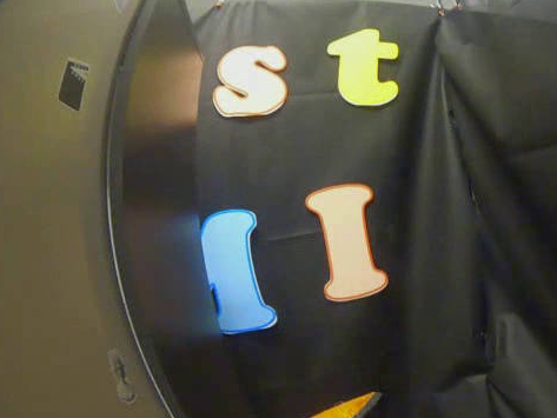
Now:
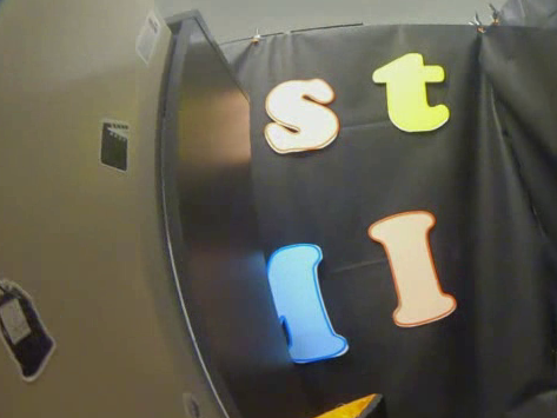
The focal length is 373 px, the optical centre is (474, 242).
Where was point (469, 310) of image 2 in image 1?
[400, 287]
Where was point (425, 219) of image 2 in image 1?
[363, 193]
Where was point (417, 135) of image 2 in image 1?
[363, 109]
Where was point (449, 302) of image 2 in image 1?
[381, 278]
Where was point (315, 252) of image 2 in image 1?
[249, 219]
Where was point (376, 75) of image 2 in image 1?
[330, 48]
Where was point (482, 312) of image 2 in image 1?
[413, 290]
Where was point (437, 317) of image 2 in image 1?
[368, 293]
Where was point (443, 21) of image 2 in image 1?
[406, 1]
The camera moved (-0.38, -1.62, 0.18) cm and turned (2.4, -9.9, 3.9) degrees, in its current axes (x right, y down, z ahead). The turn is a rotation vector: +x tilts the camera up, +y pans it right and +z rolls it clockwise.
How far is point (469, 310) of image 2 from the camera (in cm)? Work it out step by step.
Match in image 1: (400, 287)
Lens distortion: too large to triangulate
Depth by eye ≈ 94.0 cm
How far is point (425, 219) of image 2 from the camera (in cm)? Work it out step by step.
Match in image 1: (363, 193)
Lens distortion: too large to triangulate
Depth by eye ≈ 90.2 cm
